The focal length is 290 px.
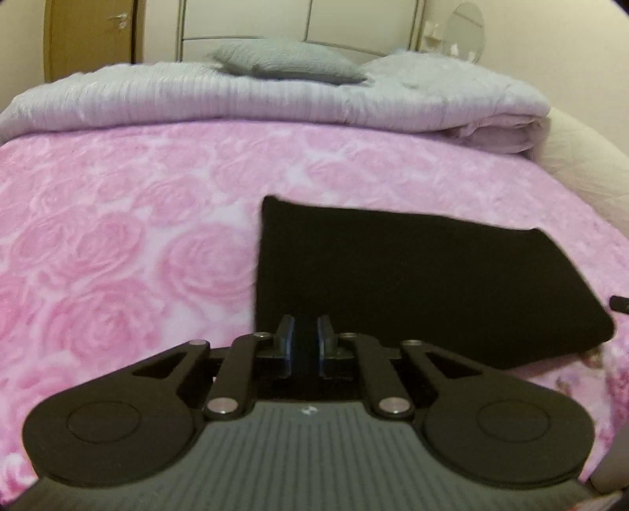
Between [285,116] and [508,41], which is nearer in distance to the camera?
[285,116]

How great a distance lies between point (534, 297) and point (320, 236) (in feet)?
0.83

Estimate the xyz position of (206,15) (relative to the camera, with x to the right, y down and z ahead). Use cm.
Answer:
(-70.9, -162.5, 145.0)

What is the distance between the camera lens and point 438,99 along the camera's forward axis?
744 millimetres

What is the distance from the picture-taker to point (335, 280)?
24.9 centimetres

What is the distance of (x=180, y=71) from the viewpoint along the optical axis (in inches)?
28.15

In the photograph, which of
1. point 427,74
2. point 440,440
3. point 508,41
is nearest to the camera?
point 440,440

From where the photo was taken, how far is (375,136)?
2.337 feet

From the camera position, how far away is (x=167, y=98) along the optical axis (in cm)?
58.5

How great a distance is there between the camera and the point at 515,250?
0.32 m

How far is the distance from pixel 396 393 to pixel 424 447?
19 millimetres

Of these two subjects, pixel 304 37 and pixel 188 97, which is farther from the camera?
pixel 304 37

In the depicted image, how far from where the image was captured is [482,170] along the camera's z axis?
676 millimetres

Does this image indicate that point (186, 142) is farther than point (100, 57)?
No

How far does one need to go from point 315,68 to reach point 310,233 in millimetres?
656

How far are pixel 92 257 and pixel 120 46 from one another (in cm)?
207.7

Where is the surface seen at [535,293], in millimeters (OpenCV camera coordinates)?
(259, 51, 255)

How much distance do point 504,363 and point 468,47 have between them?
6.796ft

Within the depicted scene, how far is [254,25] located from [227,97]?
1.57 metres

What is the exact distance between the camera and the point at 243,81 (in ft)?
2.09

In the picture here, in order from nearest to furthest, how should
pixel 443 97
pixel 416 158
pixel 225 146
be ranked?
pixel 225 146 → pixel 416 158 → pixel 443 97

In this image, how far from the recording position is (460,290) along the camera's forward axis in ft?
0.83

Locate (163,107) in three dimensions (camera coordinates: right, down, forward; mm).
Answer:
(-357, -349, 593)
